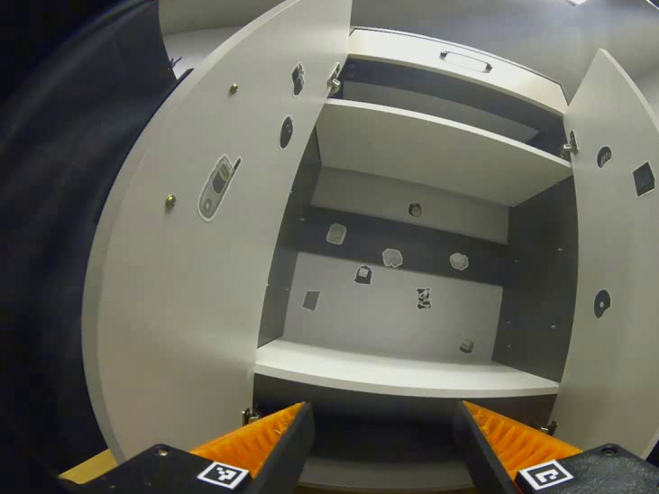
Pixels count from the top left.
Along the camera's viewing axis, the cabinet near 434,167 is 56 centimetres out.
The segment joining the cabinet near 434,167 and point 602,413 has a length of 60 centimetres.
Straight-line distance, point 338,329 to point 410,79: 63 centimetres.
The camera depth at point 338,329 is 61 centimetres.
Looking through the camera, point 381,264 is about 63 centimetres away.
